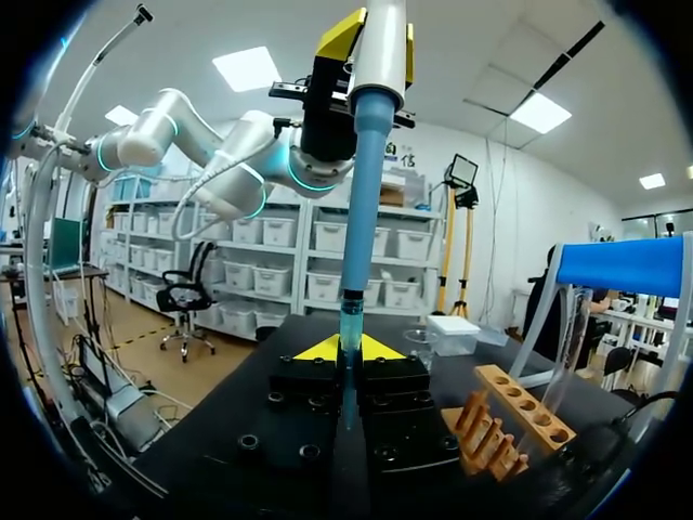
(1) Camera distance of point (525, 174)?
Solution: around 2.33 metres
(2) Find the depth of point (238, 85).
Solution: around 1.72 metres
(3) What's the 3D distance point (262, 73) to point (525, 174)?
Solution: around 3.42 metres
(4) Okay, how far behind point (492, 395) does point (266, 273) sit?
Solution: around 1.51 metres
(5) Point (266, 273) is how far from point (510, 125)?
Solution: around 3.07 metres
